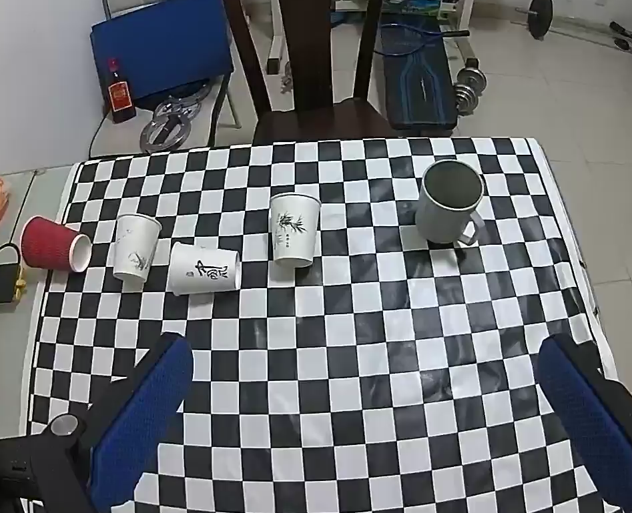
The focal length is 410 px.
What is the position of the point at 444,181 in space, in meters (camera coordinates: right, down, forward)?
(0.174, -0.101, 0.531)

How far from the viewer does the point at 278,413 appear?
1.558 ft

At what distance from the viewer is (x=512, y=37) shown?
188.7 cm

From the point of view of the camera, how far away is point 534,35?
188.2 centimetres

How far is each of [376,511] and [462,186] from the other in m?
0.432

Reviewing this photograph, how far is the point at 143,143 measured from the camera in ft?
3.581

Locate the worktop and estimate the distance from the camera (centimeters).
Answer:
(369, 366), 49.4 centimeters

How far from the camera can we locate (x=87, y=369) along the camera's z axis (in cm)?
51.0

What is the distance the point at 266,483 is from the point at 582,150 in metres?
1.759

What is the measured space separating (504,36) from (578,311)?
6.680 ft

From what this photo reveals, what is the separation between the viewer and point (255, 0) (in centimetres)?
201.1

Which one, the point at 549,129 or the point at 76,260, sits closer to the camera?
the point at 76,260

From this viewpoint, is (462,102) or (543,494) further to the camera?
(462,102)

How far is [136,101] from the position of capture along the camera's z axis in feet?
3.804

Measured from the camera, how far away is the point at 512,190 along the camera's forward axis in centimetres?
59.4

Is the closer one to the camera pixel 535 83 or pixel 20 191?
pixel 20 191

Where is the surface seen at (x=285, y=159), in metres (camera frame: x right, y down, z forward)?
(-0.050, -0.155, 0.649)

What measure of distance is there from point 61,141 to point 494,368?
45.60 inches
